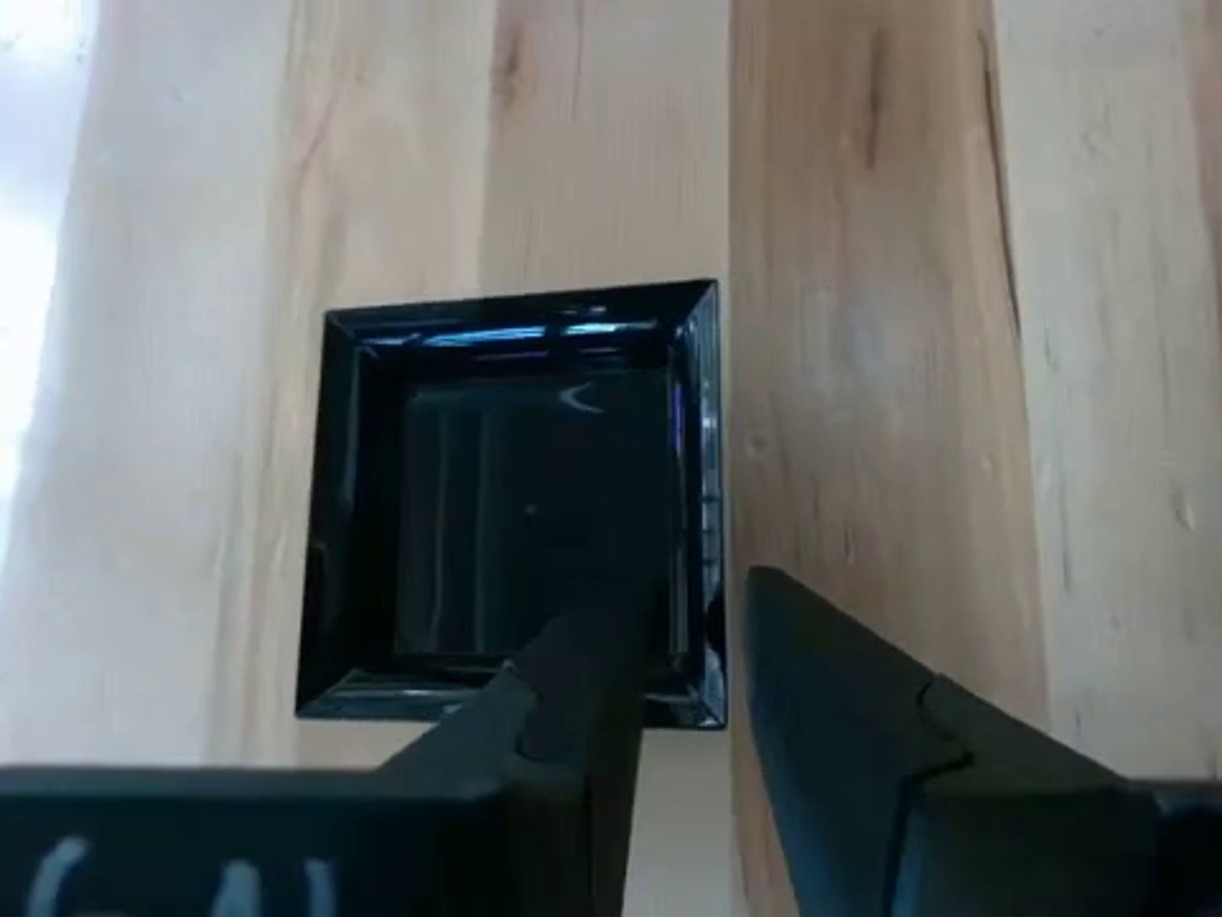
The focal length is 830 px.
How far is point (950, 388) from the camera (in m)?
0.114
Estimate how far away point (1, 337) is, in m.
0.154
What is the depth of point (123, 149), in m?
0.156
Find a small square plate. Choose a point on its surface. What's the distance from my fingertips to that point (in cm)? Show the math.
Where the fingertips would meet: pixel (709, 614), depth ≈ 11.0 cm
Small square plate: pixel (512, 497), depth ≈ 12.1 cm
Forward = object depth - fingertip depth = 12.1 - 11.0 = 1.1 cm
Right of the fingertips ≈ -2.8 cm
Down from the fingertips ≈ -1.5 cm
Straight-line distance = √(forward² + right² + down²) = √(1.1² + (-2.8)² + (-1.5)²) = 3.4 cm
